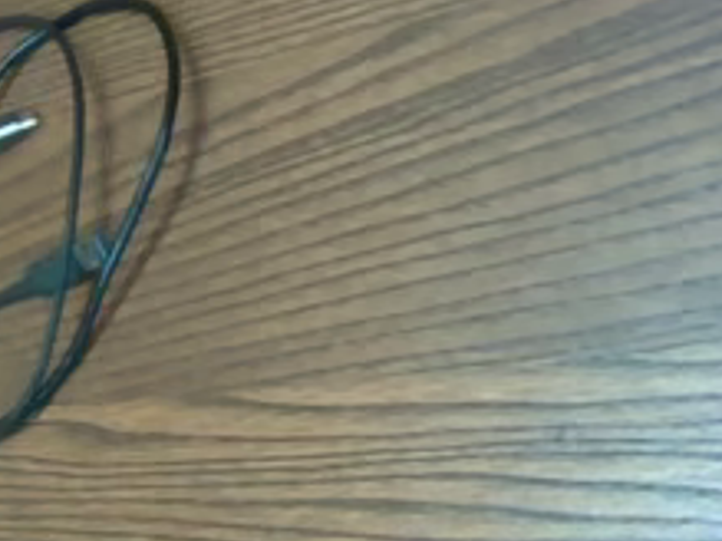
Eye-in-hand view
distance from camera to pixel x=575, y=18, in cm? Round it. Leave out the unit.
35
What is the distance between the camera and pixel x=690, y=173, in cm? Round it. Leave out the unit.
32
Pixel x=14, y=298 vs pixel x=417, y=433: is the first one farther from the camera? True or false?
true
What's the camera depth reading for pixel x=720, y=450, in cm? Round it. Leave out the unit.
30
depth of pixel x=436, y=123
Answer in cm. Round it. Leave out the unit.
36
